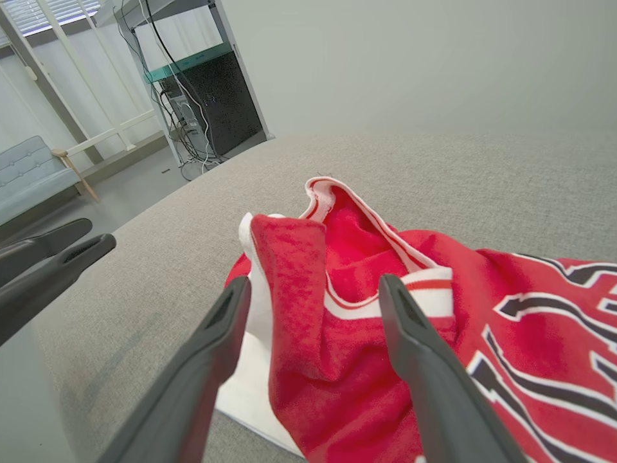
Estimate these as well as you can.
**Question:** Is pixel (461, 175) nearer than 200 millimetres to the camera or not? (yes/no)
**Answer:** No

**Question:** If I'm looking through this camera, how far away is pixel (76, 276)?
**Answer:** The depth is 169 millimetres.

**Question:** Between pixel (394, 155) and pixel (67, 100), which is further from where the shot was taken?
**Answer:** Pixel (67, 100) is further away.

**Question:** Which is further into the scene, pixel (526, 287) or pixel (9, 78)?
**Answer:** Pixel (9, 78) is further away.

**Question:** dist pixel (461, 175) to pixel (526, 287)?
**Answer:** My estimate is 172 millimetres.

**Question:** How far are pixel (345, 359) and pixel (67, 100) from each other?
**Answer:** Somewhere around 2935 millimetres.

**Question:** how far away is pixel (345, 359) from the camera in this shot
**Answer:** Close to 122 millimetres.

